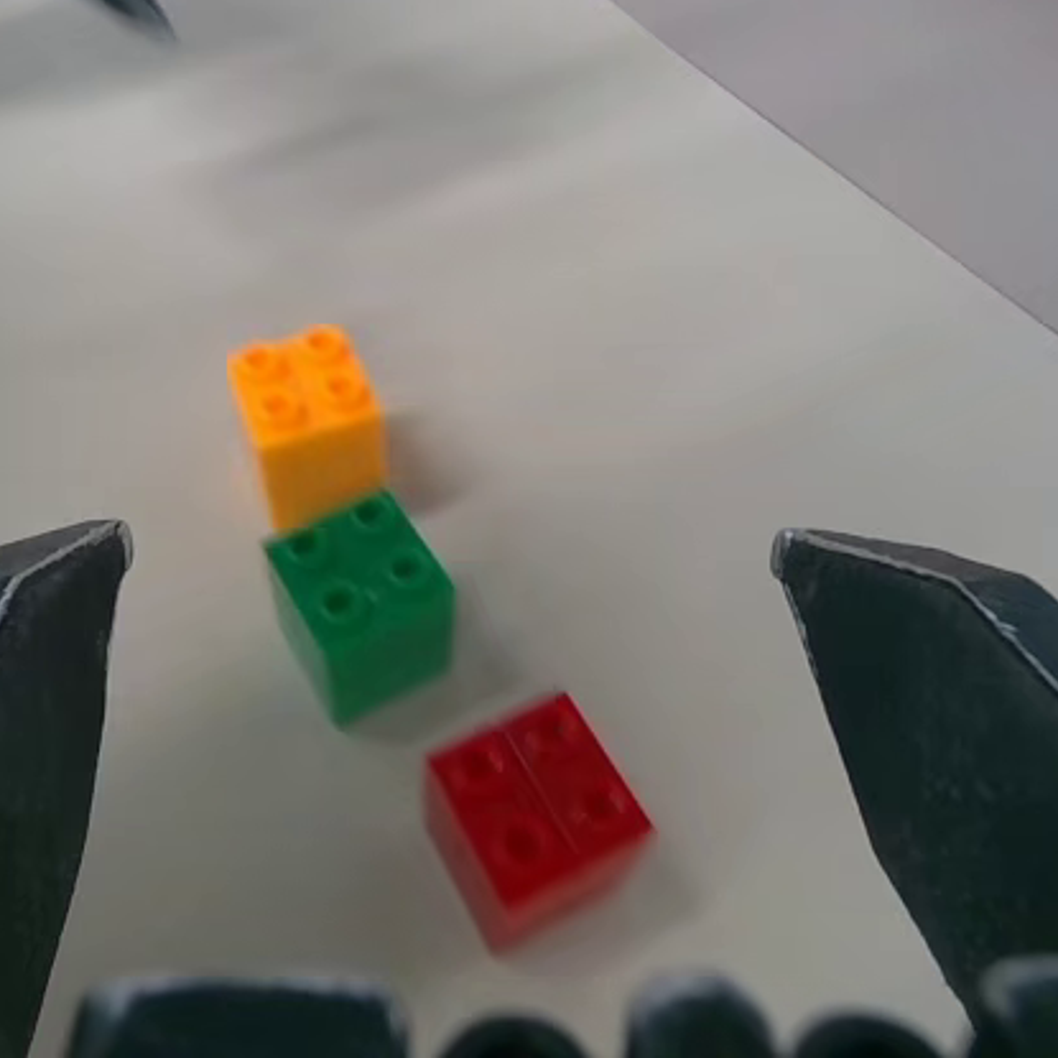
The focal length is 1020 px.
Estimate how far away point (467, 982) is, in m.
0.19
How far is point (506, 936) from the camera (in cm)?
18.1
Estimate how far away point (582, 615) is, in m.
0.23
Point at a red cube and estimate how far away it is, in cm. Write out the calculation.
Pixel: (534, 822)
Endpoints: (486, 731), (580, 903)
Size in pixels = sqrt((580 - 486)^2 + (903 - 731)^2) = 196 px
Physical size ≈ 3.5 cm
Depth = focal length * physical size / size in pixels = 1020 * 3.5 / 196 = 18.2 cm
